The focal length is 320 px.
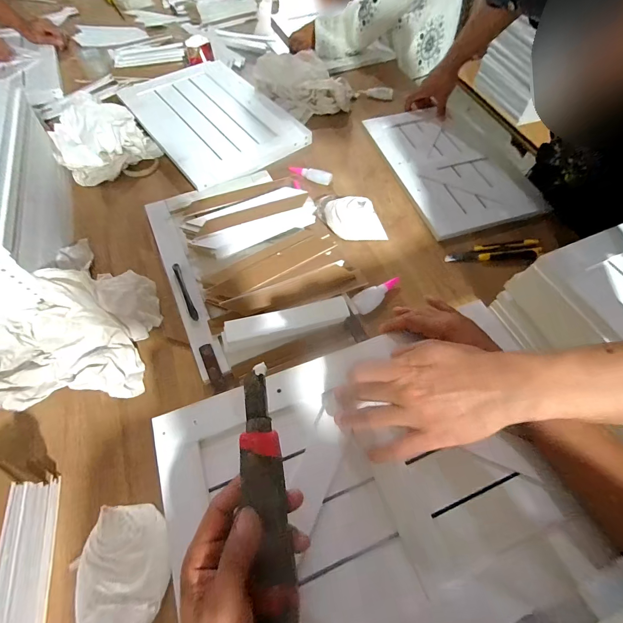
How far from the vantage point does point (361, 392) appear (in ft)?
0.989

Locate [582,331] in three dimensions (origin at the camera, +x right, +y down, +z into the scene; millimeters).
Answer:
(355, 27, 416)

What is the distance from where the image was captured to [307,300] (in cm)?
54.7

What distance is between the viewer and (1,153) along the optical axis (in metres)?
0.494

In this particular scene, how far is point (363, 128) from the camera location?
840 millimetres

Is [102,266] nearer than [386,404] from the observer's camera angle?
No

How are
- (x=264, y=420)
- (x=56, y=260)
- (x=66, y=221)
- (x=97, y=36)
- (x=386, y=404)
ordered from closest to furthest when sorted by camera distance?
(x=264, y=420) < (x=386, y=404) < (x=56, y=260) < (x=66, y=221) < (x=97, y=36)

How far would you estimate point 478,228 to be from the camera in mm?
647

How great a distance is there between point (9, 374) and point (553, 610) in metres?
0.721

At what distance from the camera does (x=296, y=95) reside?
845mm

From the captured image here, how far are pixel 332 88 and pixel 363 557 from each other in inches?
38.33

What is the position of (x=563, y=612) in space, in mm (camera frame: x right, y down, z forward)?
(213, 254, 267)

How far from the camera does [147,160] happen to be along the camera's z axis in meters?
0.760

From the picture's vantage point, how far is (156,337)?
0.534 metres

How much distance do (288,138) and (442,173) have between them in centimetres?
36.6

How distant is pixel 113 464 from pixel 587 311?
2.140 ft

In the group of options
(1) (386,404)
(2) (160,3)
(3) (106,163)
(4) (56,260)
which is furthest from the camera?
(2) (160,3)

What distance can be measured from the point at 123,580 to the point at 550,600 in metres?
0.424

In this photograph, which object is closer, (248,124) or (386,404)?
(386,404)

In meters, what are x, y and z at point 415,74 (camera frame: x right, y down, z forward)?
(0.359, -0.815, 1.105)

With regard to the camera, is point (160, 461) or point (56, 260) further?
point (56, 260)

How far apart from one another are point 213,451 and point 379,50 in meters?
1.235

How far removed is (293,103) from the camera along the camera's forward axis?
855 mm
